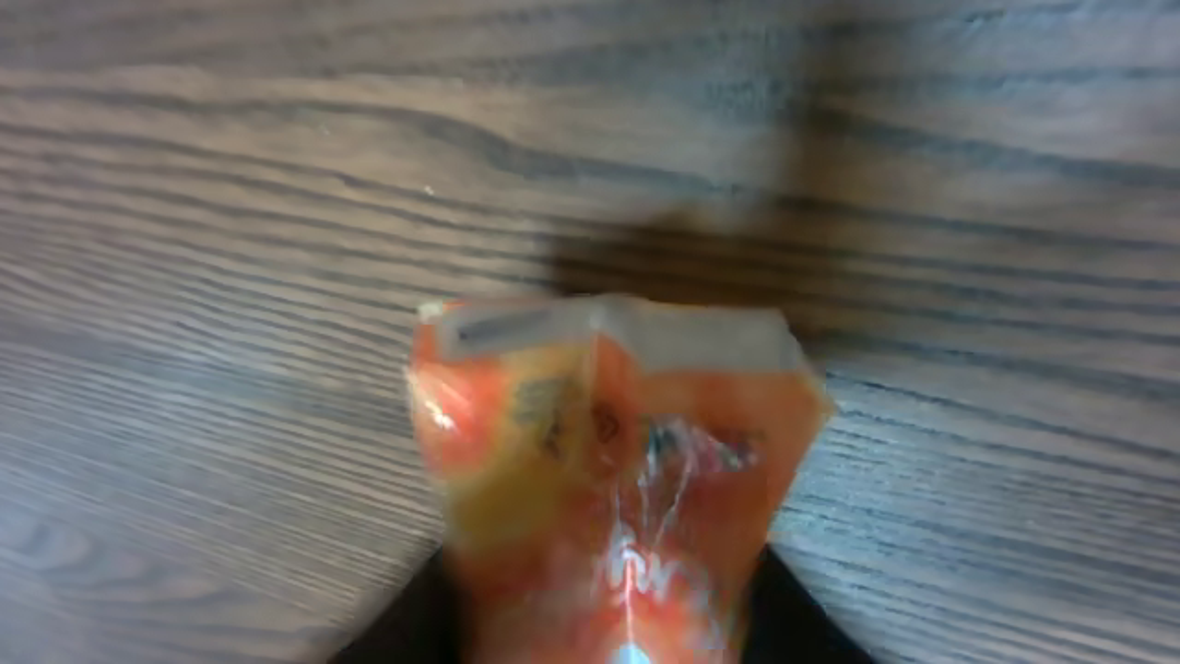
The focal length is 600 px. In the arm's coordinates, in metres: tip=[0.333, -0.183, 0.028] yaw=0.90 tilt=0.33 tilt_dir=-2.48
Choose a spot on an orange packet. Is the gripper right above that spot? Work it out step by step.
Orange packet: pixel (618, 460)
Going straight down, the gripper lands at: (638, 439)
Gap right in the picture ≈ 0.008 m (as if seen from straight overhead; perspective puts the point's pixel left of the landing spot)
Gap up in the picture ≈ 0.025 m (as if seen from straight overhead; perspective puts the point's pixel below the landing spot)
Picture right, in the arm's axes = (cos(yaw), sin(yaw)) = (cos(0.90), sin(0.90)) = (0.622, 0.783)
Picture up, in the arm's axes = (-sin(yaw), cos(yaw)) = (-0.783, 0.622)
Move = gap right · picture right + gap up · picture up = 0.008 · (0.622, 0.783) + 0.025 · (-0.783, 0.622) = (-0.015, 0.022) m
Target = tip + move = (0.333, -0.183) + (-0.015, 0.022) = (0.318, -0.161) m
Length of the move = √((-0.015)² + 0.022²) = 0.027 m
Lined up (within 0.02 m)? 0.027 ≥ 0.02, so no
